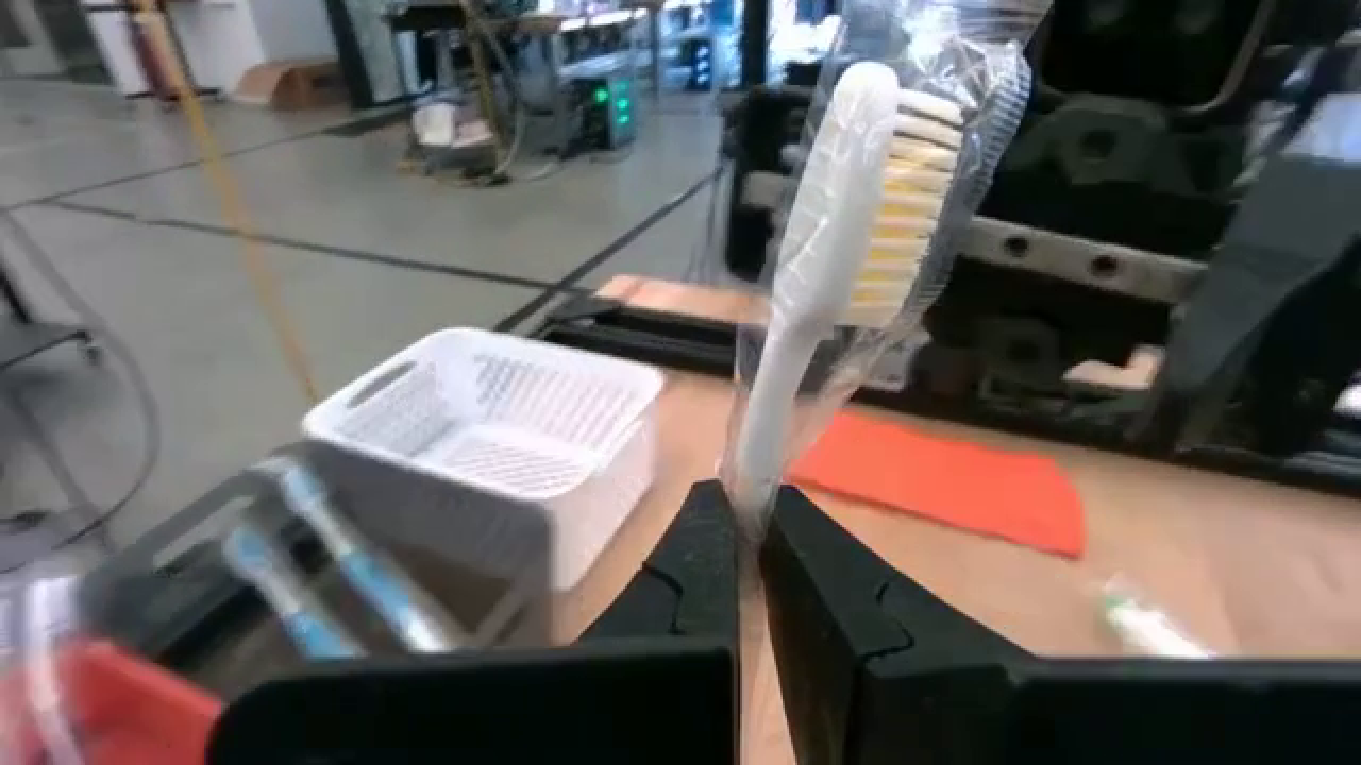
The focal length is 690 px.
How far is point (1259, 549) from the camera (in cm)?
43.2
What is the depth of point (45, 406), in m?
2.150
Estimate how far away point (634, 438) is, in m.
0.435
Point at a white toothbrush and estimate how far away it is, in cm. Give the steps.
Pixel: (877, 179)
Opposite edges: (775, 287), (890, 324)
Apparent size = sqrt((890 - 775)^2 + (324 - 287)^2) = 121 px
Actual size: about 1.6 cm
Distance from the camera = focal length * actual size / apparent size = 690 * 1.6 / 121 = 9.1 cm
